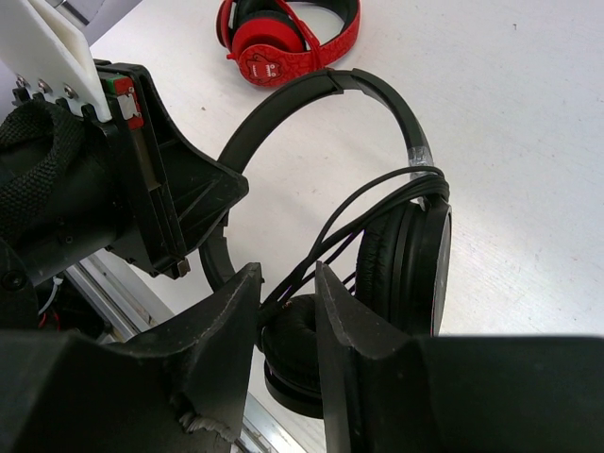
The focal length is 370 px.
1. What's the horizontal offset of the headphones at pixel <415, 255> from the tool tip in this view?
The left/right displacement of the headphones at pixel <415, 255> relative to the tool tip is 53 millimetres right.
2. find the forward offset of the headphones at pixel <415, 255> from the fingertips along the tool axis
The remaining forward travel before the fingers are even with the headphones at pixel <415, 255> is 8 millimetres.
